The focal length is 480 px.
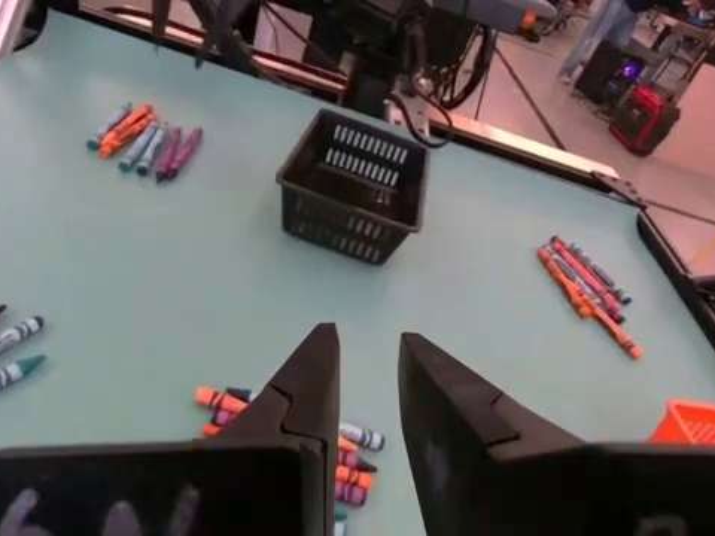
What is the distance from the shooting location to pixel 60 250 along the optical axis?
11.94 inches

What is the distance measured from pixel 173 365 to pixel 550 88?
16.206 feet

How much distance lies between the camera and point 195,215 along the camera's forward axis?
1.219 ft

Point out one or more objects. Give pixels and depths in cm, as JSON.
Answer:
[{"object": "black basket", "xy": [353, 188], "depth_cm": 47.5}]

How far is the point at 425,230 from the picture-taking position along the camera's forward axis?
1.502 feet

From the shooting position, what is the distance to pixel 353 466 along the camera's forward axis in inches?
10.01

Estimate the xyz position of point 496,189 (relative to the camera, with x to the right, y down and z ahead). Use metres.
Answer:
(0.159, -0.090, 0.566)

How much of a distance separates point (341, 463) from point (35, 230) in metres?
0.249

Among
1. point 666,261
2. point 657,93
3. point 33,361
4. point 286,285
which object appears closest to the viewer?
point 33,361

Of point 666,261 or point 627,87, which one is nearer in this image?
point 666,261

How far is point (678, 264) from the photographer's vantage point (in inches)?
21.31

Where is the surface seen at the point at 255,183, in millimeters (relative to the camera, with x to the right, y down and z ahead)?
(-91, -75, 427)

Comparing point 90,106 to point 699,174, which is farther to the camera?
point 699,174

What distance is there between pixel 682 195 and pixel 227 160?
12.809 feet

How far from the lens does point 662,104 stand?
144.33 inches

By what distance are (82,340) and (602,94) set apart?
473.6cm

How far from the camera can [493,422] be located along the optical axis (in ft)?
0.219

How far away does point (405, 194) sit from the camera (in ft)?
1.486
